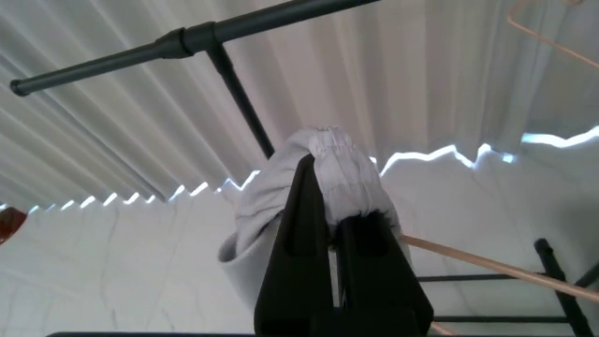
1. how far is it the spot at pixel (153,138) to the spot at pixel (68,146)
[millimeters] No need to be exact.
504 mm
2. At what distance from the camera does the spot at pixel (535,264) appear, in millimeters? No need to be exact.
1093 mm
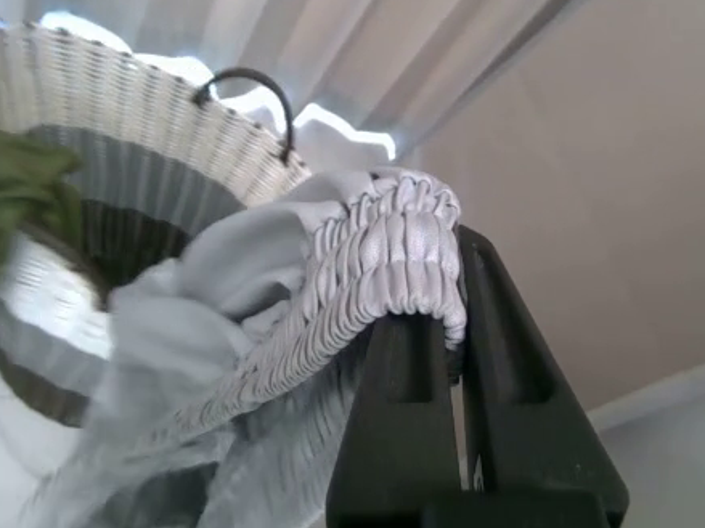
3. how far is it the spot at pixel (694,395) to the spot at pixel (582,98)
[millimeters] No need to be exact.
587 mm
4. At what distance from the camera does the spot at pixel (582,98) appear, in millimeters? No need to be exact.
985 mm
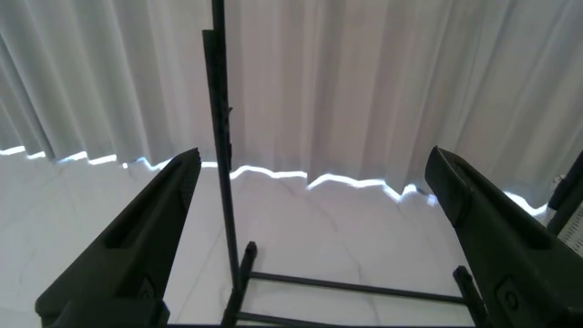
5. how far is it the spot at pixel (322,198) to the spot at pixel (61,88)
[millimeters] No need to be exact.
1301 mm
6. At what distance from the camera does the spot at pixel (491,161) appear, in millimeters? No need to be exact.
1291 mm
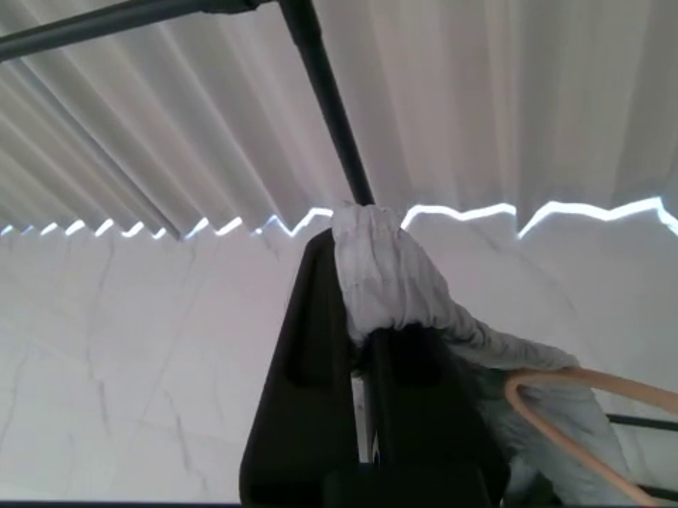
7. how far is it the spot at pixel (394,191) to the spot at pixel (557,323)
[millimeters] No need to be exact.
612 mm
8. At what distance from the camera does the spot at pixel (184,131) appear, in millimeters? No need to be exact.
1430 mm
